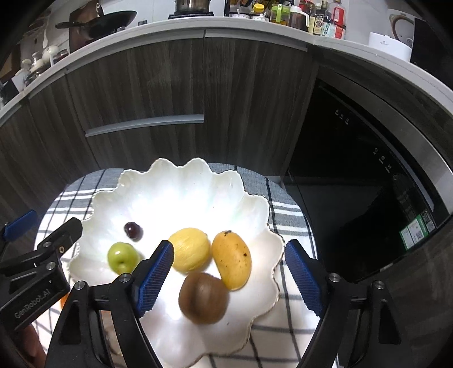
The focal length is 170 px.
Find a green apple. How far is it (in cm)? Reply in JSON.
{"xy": [122, 257], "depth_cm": 18.3}
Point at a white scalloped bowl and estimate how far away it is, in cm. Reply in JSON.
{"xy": [181, 198], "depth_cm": 28.0}
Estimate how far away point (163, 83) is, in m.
0.503
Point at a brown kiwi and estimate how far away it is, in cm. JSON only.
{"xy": [203, 297], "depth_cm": 16.0}
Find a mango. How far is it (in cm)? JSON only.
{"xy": [232, 258], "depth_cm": 19.6}
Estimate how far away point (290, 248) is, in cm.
10.7
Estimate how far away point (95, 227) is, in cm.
21.0
